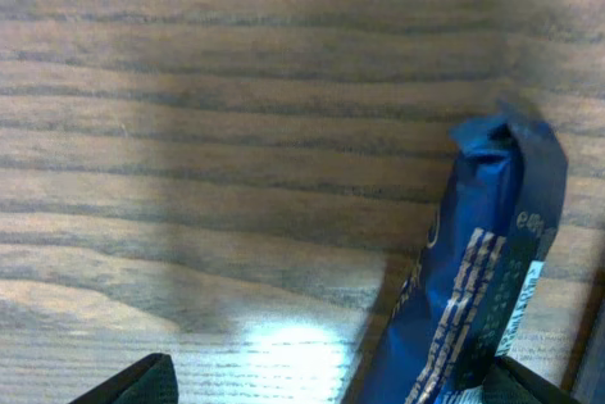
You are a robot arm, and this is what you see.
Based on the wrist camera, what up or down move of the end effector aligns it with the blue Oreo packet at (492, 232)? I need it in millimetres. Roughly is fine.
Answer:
33mm up.
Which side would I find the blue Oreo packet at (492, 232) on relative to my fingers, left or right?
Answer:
Right.
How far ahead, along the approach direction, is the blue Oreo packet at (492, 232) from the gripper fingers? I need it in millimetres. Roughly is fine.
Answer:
9mm.
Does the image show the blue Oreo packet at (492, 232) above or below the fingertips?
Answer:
Above.
